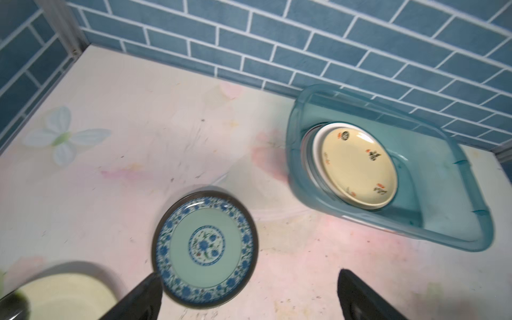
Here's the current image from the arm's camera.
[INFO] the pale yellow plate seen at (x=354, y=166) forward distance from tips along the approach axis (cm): 26
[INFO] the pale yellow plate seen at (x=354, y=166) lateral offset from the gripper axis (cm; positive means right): 21
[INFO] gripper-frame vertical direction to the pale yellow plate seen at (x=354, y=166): down
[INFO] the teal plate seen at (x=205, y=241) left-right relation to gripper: left
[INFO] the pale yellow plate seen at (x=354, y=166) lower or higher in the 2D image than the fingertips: higher
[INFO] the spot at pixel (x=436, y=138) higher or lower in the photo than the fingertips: higher
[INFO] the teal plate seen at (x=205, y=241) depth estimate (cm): 28
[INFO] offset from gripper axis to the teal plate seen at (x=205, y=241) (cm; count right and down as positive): [-7, 13]
